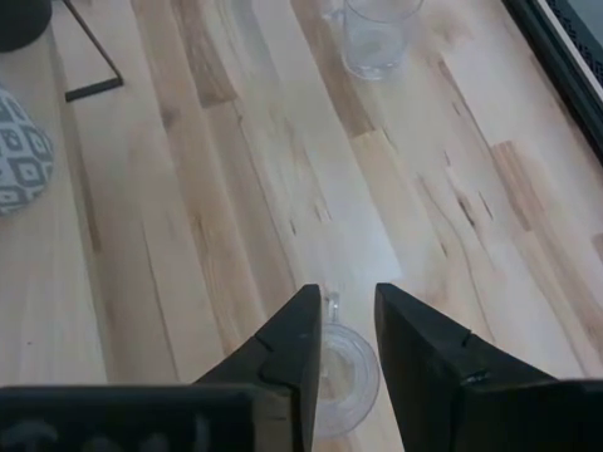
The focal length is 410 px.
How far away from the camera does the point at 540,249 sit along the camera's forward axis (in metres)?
0.373

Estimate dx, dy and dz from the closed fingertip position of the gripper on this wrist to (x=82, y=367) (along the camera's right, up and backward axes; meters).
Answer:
(-0.129, -0.056, -0.109)

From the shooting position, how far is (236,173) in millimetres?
409

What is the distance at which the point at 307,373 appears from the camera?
0.074 m

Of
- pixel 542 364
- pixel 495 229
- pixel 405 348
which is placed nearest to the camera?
pixel 405 348

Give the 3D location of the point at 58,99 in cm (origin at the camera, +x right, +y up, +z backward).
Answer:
(-16.0, 8.3, -27.0)

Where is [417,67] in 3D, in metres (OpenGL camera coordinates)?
(0.125, 0.171, -0.436)

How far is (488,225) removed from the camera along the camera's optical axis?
1.253 feet

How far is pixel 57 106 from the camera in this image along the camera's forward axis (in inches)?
10.50

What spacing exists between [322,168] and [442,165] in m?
0.119

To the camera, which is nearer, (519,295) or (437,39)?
(519,295)

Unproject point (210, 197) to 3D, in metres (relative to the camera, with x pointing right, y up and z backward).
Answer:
(-0.089, 0.028, -0.403)

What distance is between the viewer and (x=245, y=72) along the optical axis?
44.4cm

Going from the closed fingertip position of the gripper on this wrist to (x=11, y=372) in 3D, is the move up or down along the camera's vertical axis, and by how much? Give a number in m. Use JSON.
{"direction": "down", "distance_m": 0.059}

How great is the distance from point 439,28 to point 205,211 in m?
0.325

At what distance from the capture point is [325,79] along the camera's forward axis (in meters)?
0.437

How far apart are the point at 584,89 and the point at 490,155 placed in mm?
118

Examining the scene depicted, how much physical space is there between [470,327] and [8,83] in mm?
400

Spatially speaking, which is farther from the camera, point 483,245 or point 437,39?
point 437,39

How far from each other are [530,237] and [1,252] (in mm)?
414

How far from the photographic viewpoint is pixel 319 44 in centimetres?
45.0

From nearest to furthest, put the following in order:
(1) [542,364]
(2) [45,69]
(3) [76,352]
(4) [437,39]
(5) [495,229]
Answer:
(3) [76,352] < (2) [45,69] < (1) [542,364] < (5) [495,229] < (4) [437,39]

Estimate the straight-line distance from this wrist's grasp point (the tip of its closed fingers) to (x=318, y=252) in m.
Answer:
0.274

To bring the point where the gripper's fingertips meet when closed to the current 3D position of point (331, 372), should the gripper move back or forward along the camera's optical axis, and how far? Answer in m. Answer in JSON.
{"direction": "forward", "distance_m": 0.241}

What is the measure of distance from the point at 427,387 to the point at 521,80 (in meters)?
0.450

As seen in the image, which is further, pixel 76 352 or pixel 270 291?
pixel 270 291

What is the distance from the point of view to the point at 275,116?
0.427 m
